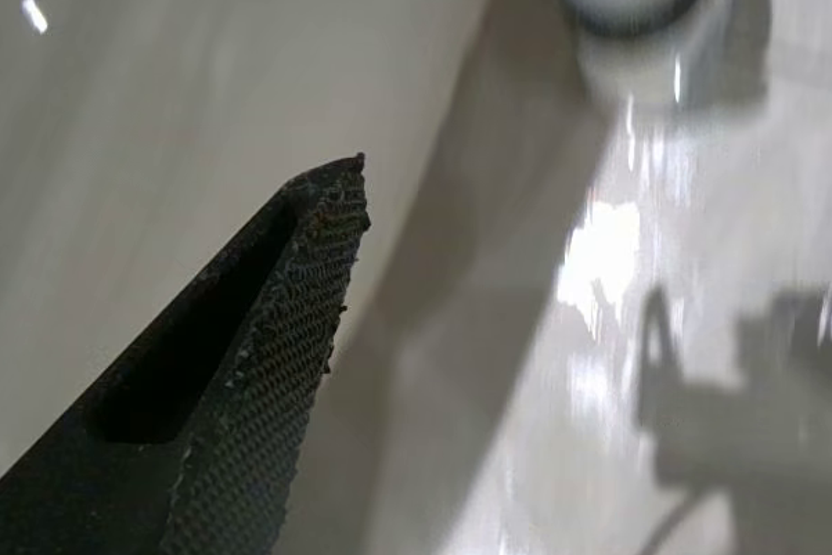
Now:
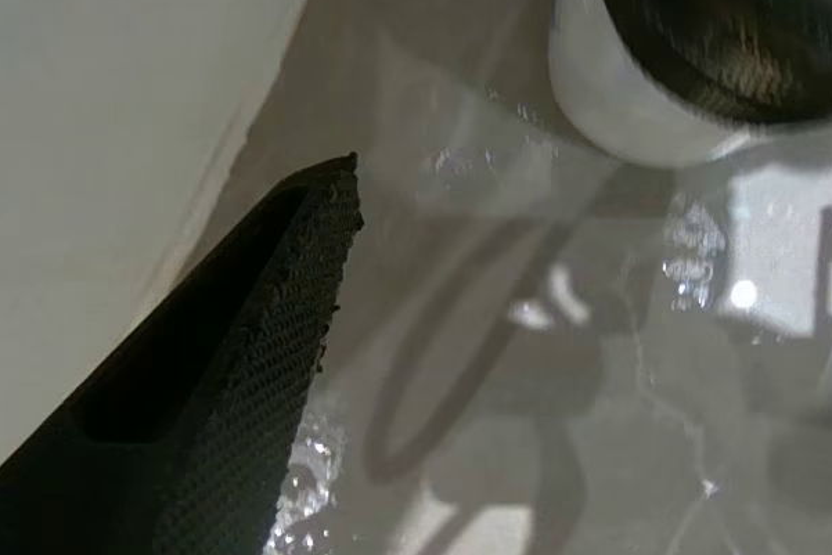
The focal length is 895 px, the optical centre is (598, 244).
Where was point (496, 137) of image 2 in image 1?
[563, 125]
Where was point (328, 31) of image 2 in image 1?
[472, 82]
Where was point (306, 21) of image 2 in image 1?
[460, 79]
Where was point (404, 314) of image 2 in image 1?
[524, 225]
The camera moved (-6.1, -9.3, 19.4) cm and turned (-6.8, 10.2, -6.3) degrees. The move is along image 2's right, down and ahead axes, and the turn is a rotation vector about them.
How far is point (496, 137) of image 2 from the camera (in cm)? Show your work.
In image 1: (563, 125)
Lens distortion: small
With the camera's turn undone = (563, 125) rotated by (6.8, -10.2, 6.3) degrees = (418, -2)
Shift in y = -2 - 137 = -139 px
Pixels from centre = -2 - 244 = -246 px
Depth = (focal length * move down - pixels from centre * move ahead) / shift = (895 * (-9.3) - (-246) * 19.4) / (-139) = (-8323.5 - (-4772.4)) / (-139) = -3551.1 / (-139) = 25.5 cm
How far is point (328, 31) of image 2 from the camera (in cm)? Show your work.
In image 1: (472, 82)
Lens distortion: small
With the camera's turn undone = (472, 82) rotated by (6.8, -10.2, 6.3) degrees = (323, -63)
Shift in y = -63 - 31 = -94 px
Pixels from centre = -63 - 244 = -307 px
Depth = (focal length * move down - pixels from centre * move ahead) / shift = (895 * (-9.3) - (-307) * 19.4) / (-94) = (-8323.5 - (-5955.8)) / (-94) = -2367.7 / (-94) = 25.2 cm
